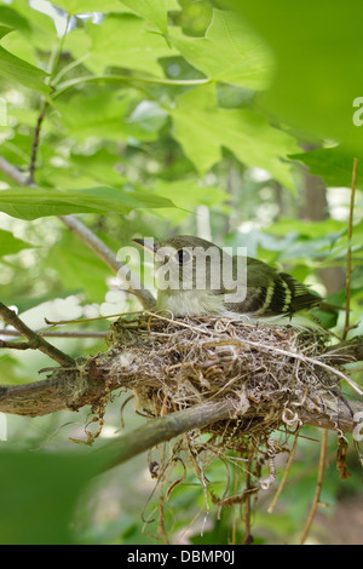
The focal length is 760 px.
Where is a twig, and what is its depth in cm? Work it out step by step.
Pixel: (350, 251)
Opposite edges: (345, 338), (355, 159)
Span in the image = √((355 − 345)² + (338 − 159)²) = 179 px
Physical span ≈ 9.1 cm
Depth = focal length × physical span / span in the image = 760 × 9.1 / 179 = 38.6 cm
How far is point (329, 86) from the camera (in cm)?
18.7
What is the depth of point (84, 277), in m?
0.503
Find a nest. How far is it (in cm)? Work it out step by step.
Pixel: (223, 377)
Opposite edges: (109, 357), (334, 413)
Span in the image = √((334 − 109)² + (413 − 357)²) = 232 px
Physical span ≈ 11.2 cm
Depth = focal length × physical span / span in the image = 760 × 11.2 / 232 = 36.7 cm
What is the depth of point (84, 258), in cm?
49.0
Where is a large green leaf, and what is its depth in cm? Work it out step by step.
Pixel: (229, 134)
Opposite edges: (171, 109), (288, 165)
Span in the image = √((288 − 171)² + (165 − 109)²) = 130 px
Physical span ≈ 7.4 cm
Depth = focal length × physical span / span in the image = 760 × 7.4 / 130 = 43.3 cm
